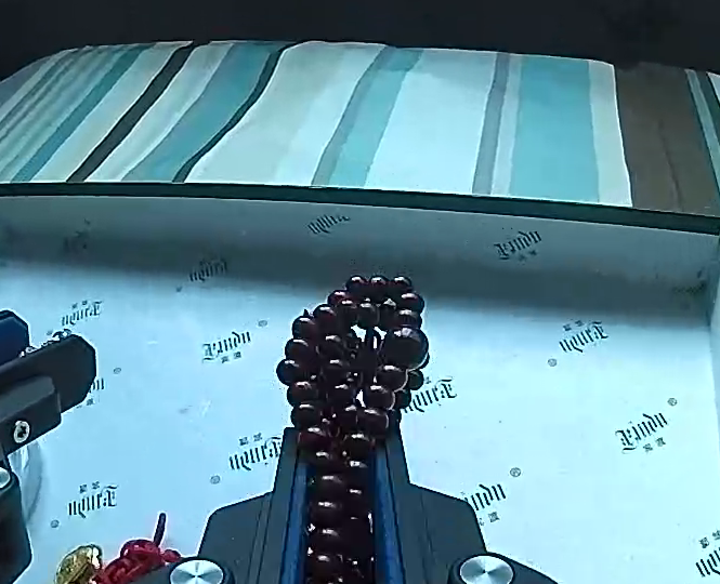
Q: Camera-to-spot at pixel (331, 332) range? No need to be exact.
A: 0.13 meters
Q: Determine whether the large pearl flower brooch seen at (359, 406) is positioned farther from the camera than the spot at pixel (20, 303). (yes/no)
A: Can't see any large pearl flower brooch
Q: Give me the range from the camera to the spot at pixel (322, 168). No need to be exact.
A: 0.32 meters
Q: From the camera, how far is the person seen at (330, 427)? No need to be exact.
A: Person not found
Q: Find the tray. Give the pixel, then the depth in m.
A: (719, 254), 0.21 meters
